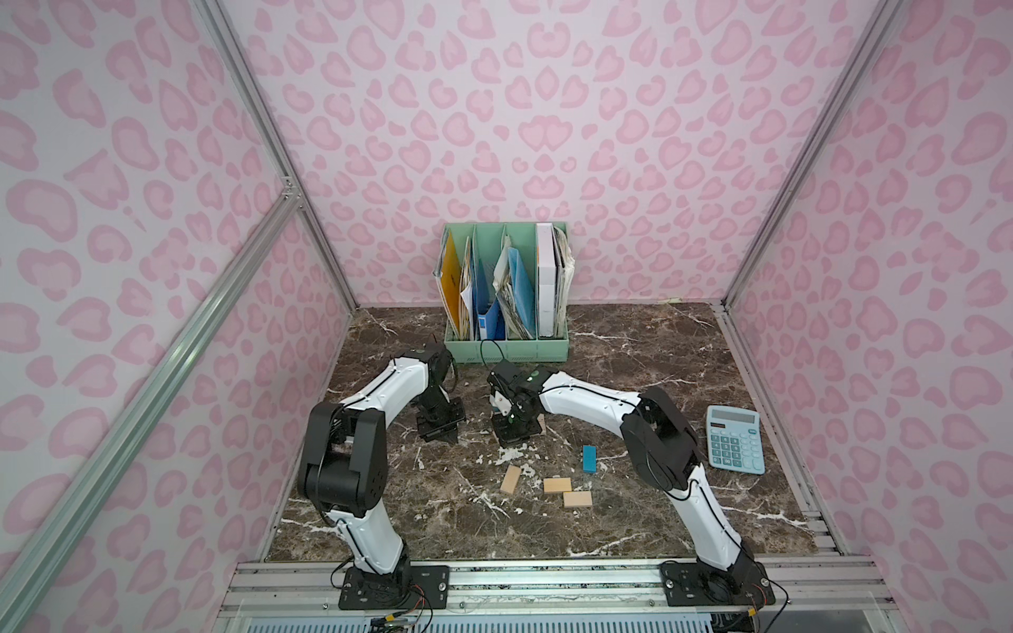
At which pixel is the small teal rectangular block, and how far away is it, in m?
(590, 453), 0.915 m
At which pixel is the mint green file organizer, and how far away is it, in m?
(506, 284), 0.959 m
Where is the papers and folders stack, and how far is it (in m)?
(494, 289), 0.960 m
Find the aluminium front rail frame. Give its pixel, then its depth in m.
(274, 594), 0.748 m
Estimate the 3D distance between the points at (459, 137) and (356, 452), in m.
0.729
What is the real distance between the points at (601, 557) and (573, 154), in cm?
88.5
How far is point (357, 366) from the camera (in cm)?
109.8
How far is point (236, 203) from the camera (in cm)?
78.9
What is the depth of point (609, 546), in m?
0.798
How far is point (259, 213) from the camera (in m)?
0.853
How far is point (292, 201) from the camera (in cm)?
91.4
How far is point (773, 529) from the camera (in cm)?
81.8
